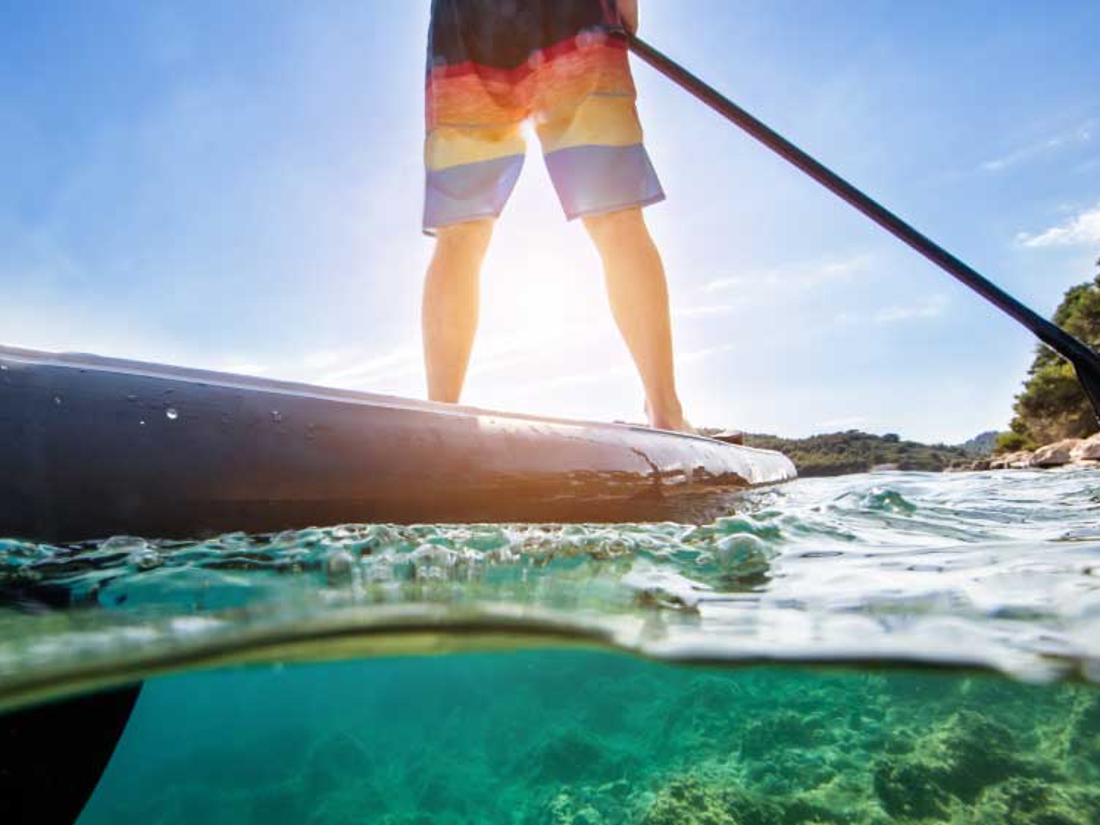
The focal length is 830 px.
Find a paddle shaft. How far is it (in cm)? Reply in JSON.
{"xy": [863, 205], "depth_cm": 167.6}
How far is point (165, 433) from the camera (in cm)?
79.0
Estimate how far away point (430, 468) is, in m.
0.882
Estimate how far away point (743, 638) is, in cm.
64.0
